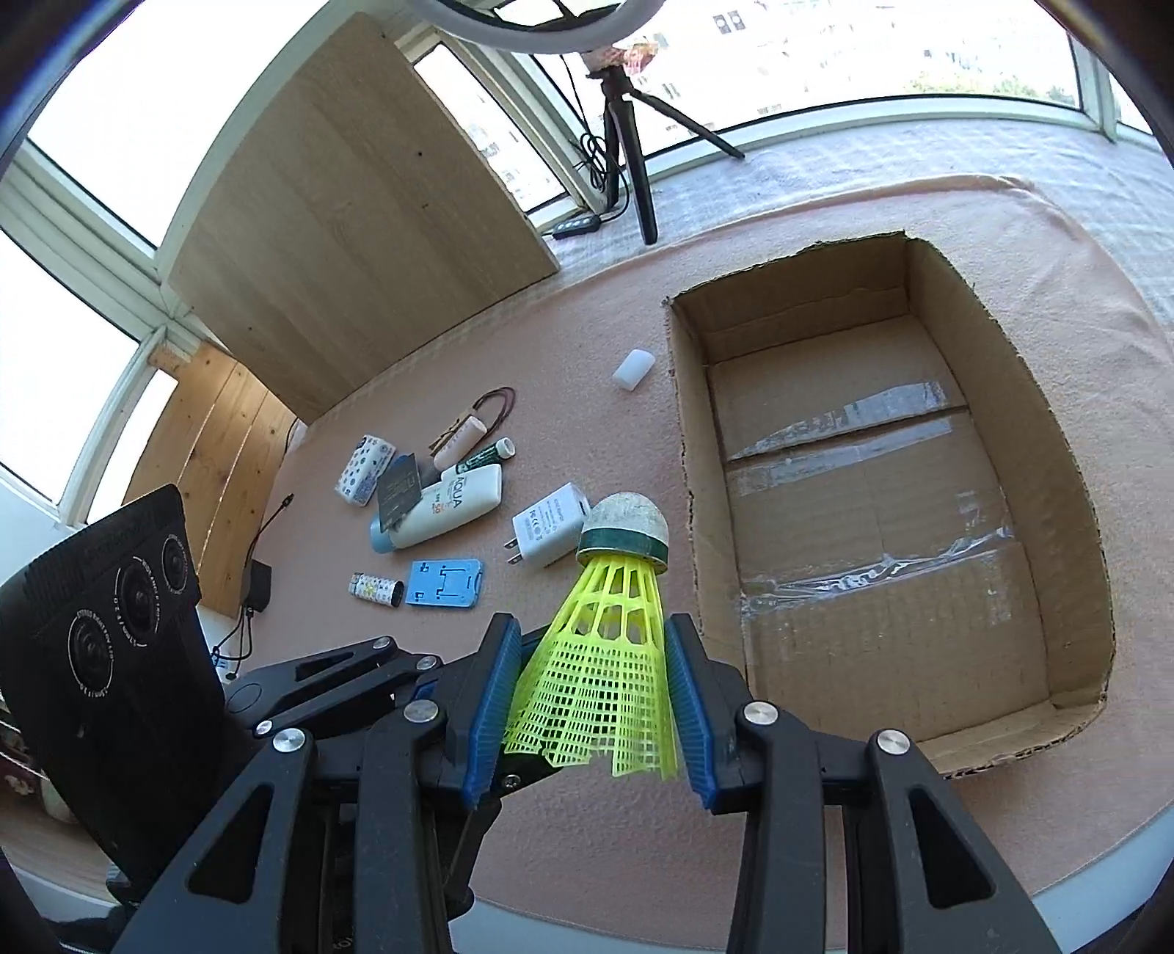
Give the position of the white USB charger in the camera frame (x right, y down, z forward), in metres. -> (-0.025, 0.011, 0.276)
